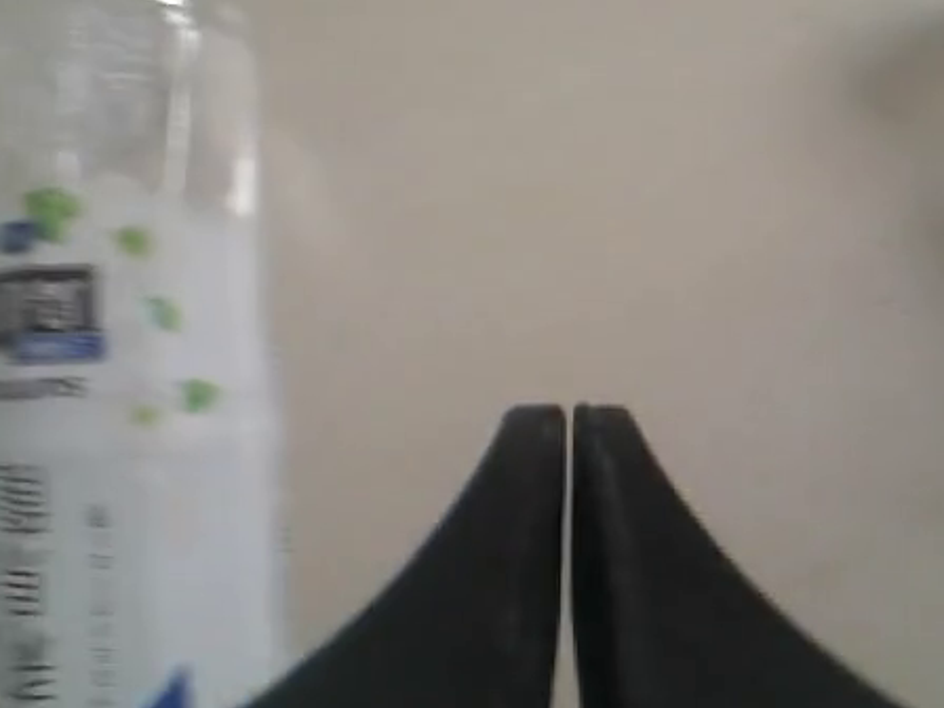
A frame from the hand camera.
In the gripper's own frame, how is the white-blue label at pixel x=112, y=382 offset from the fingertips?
left 9.1 centimetres, then down 3.2 centimetres, then forward 7.9 centimetres
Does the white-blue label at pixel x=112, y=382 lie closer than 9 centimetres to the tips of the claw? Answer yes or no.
no
